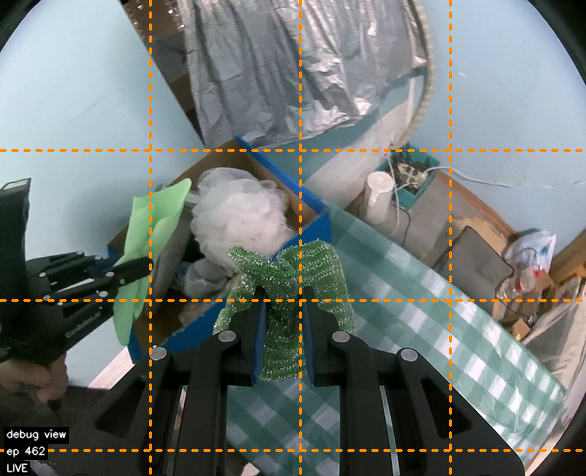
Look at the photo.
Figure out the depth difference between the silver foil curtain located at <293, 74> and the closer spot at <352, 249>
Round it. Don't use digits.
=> seven centimetres
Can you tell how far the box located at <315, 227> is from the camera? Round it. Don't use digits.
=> twenty-four centimetres
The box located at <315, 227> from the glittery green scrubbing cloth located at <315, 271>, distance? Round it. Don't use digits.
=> thirteen centimetres
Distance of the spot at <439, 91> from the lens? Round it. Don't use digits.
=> seventy centimetres
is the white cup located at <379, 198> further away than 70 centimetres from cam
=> yes
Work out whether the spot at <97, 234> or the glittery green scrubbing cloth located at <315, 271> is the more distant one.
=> the spot at <97, 234>
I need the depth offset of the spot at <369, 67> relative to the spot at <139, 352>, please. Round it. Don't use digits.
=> twenty-eight centimetres
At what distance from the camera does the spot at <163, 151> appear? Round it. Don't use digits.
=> thirty-nine centimetres
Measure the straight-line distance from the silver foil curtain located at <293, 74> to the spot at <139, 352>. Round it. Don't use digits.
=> fifty-seven centimetres
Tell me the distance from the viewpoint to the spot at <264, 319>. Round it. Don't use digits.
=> ten centimetres
